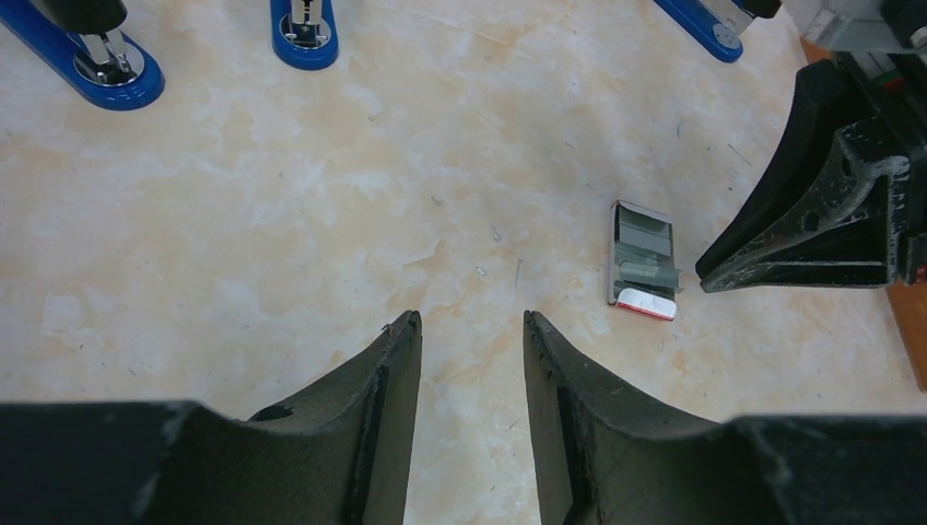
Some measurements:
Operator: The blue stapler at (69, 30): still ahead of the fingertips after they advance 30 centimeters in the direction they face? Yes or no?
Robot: No
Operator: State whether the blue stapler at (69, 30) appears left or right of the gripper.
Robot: Left
